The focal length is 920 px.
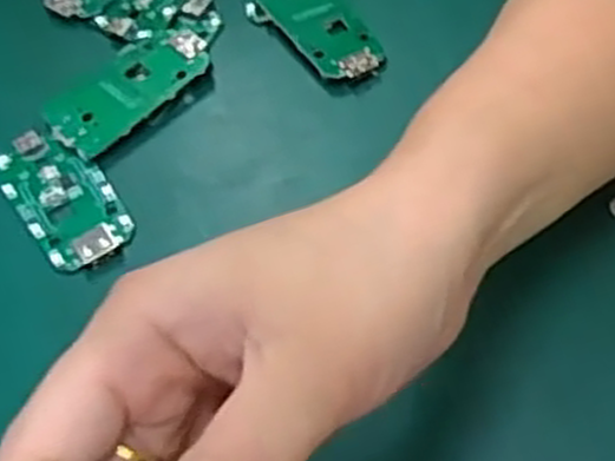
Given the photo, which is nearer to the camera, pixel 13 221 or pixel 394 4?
pixel 13 221

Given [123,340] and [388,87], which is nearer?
[123,340]

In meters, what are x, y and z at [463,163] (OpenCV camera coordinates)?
(0.040, -0.017, 0.232)

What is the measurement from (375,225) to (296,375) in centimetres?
3.9

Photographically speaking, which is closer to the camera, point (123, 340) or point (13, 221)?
point (123, 340)

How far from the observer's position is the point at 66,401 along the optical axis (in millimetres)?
203

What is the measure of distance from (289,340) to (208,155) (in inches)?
6.81

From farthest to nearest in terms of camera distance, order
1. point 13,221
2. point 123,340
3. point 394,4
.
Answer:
point 394,4 > point 13,221 > point 123,340

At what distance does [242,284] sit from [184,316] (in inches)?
0.53

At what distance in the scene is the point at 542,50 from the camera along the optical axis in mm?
275

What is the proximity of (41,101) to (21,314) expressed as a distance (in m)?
0.086

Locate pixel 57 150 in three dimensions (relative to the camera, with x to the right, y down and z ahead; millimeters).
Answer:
(-89, -30, 361)

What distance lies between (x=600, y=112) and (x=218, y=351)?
0.449 feet

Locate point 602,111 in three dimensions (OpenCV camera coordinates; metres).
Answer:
(0.089, -0.036, 0.267)

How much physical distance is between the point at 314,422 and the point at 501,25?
0.530 ft

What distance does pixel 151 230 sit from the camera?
0.340 metres

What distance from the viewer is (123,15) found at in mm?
394

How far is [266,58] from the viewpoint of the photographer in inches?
14.84

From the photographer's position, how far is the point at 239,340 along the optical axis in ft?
0.672

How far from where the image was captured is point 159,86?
0.367m

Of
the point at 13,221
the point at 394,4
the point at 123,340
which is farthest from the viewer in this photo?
the point at 394,4

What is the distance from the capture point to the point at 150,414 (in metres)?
0.211

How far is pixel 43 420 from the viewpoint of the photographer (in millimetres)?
204
